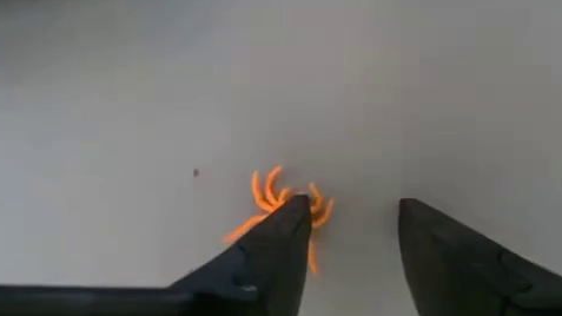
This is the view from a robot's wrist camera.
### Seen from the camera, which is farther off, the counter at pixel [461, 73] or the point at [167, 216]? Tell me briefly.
The point at [167, 216] is the more distant one.

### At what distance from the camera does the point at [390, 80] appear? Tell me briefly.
I'd say 10.3 cm.

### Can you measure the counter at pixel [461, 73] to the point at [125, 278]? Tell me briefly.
Straight line: 12.3 cm.

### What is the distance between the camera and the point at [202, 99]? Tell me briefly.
Maybe 11.7 cm.

